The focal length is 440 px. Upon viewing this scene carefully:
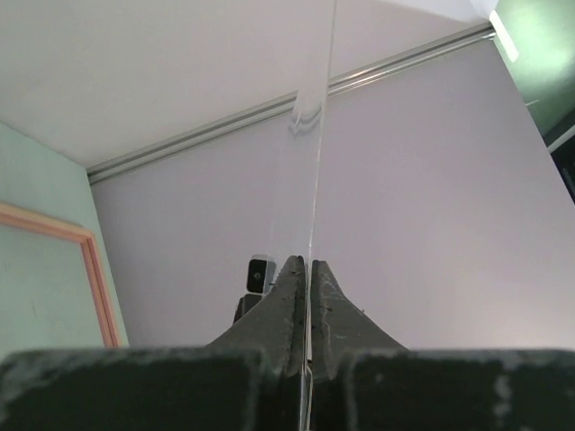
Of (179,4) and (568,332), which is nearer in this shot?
(179,4)

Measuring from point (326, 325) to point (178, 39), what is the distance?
69.8cm

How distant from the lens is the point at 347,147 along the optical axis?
3.066 ft

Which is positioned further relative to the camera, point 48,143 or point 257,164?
point 257,164

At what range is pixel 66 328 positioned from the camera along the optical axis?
2.314 feet

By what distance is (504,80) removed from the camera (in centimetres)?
91.3

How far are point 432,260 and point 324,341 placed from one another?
2.758ft

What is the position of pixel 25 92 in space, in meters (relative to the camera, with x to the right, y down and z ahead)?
(-0.401, -0.188, 0.700)

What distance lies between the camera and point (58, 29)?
1.993ft

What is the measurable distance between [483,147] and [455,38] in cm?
24.4

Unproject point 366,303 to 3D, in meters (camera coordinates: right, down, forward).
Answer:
(0.158, 0.175, 0.871)

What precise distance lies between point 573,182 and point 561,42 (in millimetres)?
1057

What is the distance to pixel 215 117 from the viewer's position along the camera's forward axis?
95.1 centimetres

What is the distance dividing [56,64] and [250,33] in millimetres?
295

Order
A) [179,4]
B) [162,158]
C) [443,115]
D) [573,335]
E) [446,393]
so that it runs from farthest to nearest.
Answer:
[162,158], [443,115], [573,335], [179,4], [446,393]

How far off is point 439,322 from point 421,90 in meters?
0.487

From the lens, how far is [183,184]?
3.225 ft

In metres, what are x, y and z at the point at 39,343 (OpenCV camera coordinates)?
(-0.347, 0.180, 0.639)

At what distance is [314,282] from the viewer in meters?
0.119

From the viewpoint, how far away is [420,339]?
841 mm

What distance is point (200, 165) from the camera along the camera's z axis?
98.7 cm

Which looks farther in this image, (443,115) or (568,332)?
(443,115)

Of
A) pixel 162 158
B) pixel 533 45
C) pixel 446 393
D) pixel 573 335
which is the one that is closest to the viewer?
pixel 446 393
